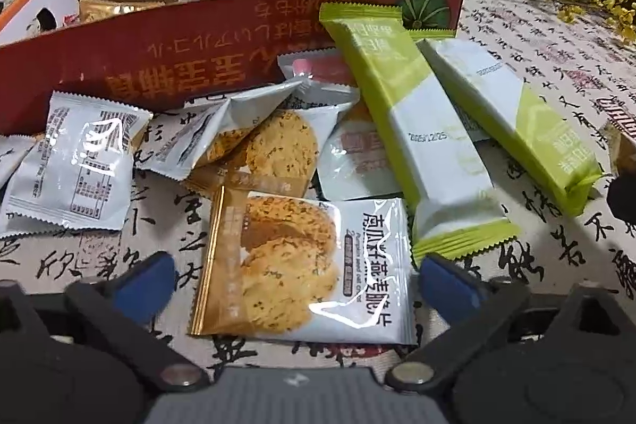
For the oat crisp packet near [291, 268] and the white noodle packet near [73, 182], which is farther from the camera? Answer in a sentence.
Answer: Between the oat crisp packet near [291, 268] and the white noodle packet near [73, 182], the object deeper in the scene is the white noodle packet.
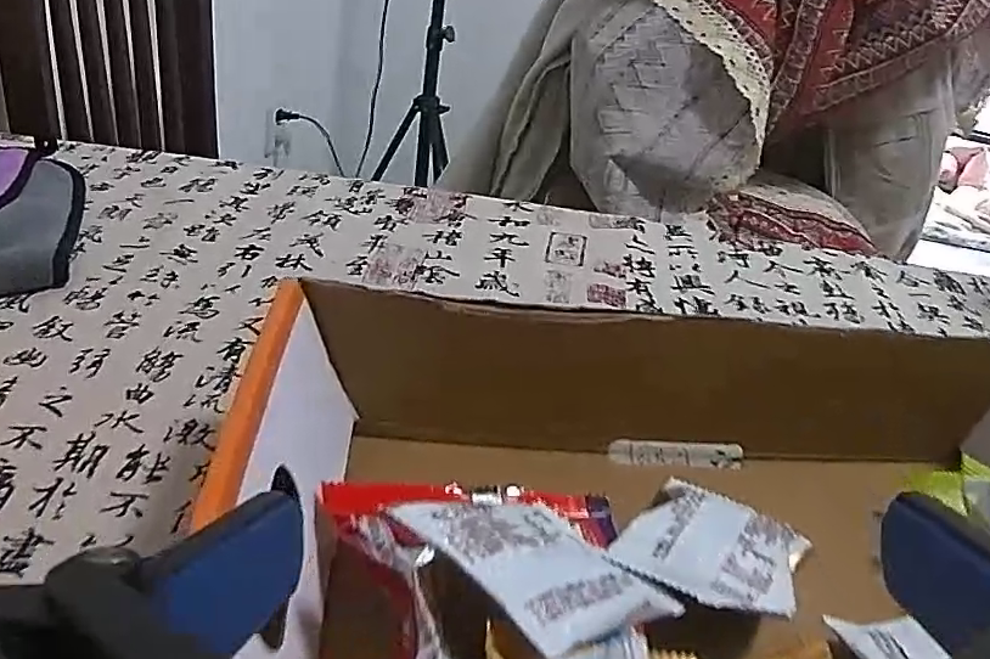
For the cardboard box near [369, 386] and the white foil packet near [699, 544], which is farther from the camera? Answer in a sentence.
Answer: Between the cardboard box near [369, 386] and the white foil packet near [699, 544], the object deeper in the scene is the cardboard box.
